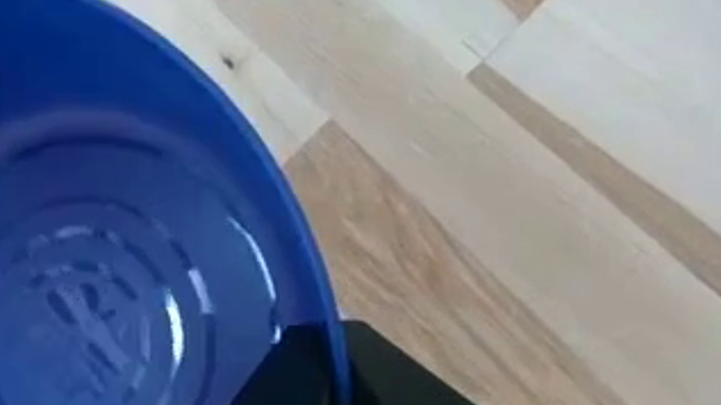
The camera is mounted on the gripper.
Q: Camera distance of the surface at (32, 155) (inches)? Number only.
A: 5.5
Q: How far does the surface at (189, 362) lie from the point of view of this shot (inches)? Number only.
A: 5.4
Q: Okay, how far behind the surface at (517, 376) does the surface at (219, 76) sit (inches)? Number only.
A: 2.0
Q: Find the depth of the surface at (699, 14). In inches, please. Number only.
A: 10.5
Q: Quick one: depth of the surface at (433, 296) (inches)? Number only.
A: 10.3
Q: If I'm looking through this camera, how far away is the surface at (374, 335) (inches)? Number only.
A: 4.0
